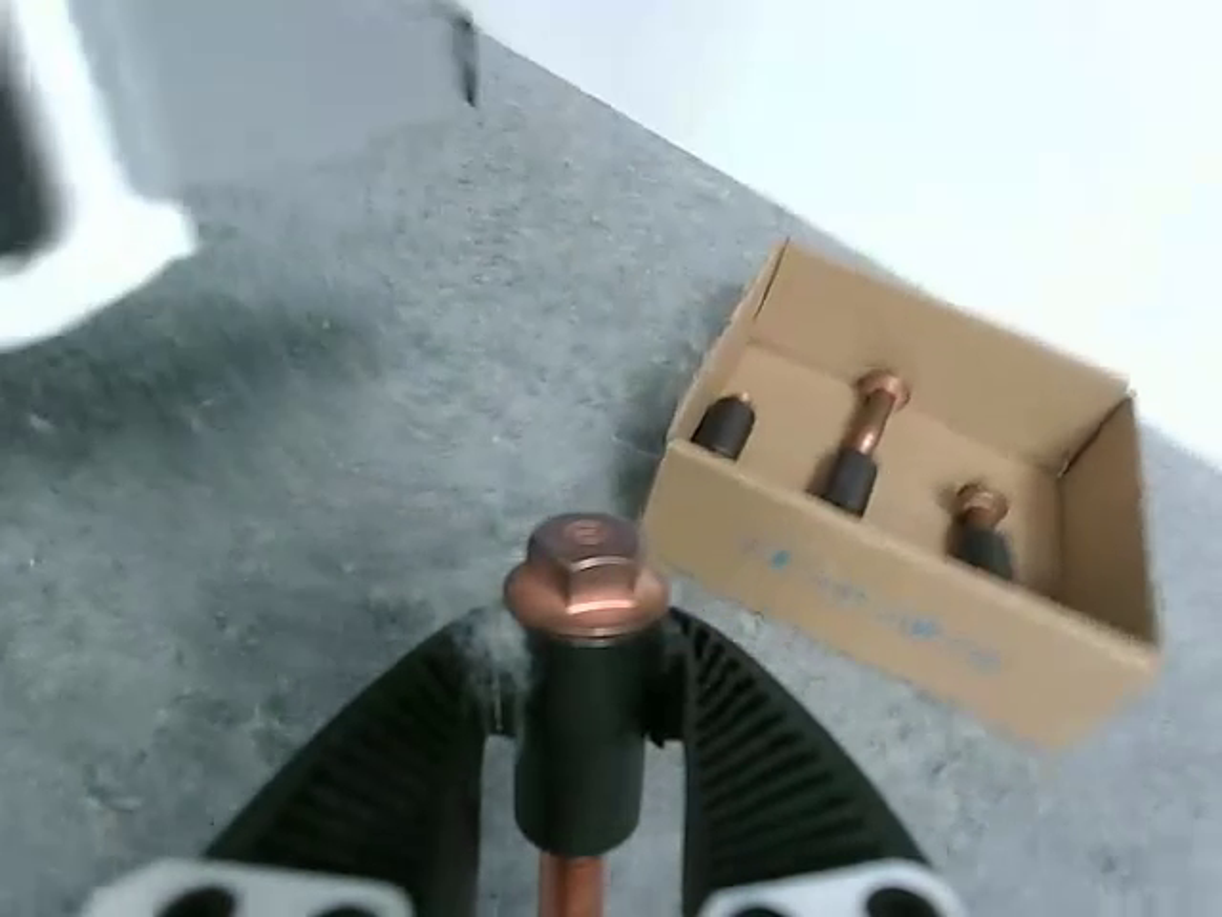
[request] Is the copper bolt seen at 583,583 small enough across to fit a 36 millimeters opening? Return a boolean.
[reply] True
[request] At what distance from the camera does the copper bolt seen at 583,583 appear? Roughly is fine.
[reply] Approximately 113 millimeters.
